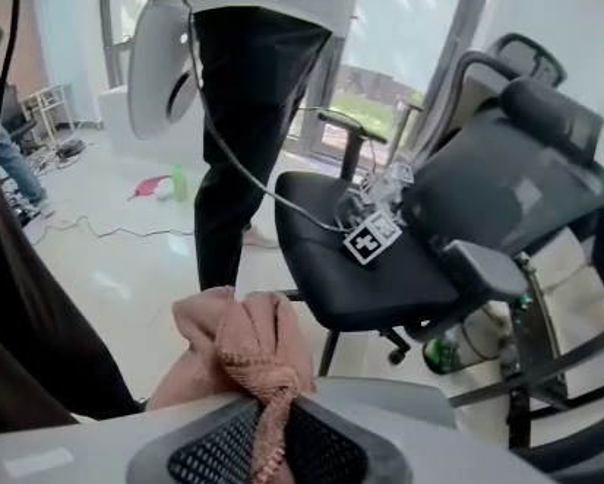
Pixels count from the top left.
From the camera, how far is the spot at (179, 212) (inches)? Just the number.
44.9

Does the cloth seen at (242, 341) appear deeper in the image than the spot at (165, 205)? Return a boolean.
False

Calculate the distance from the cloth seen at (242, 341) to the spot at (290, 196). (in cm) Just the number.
49.0

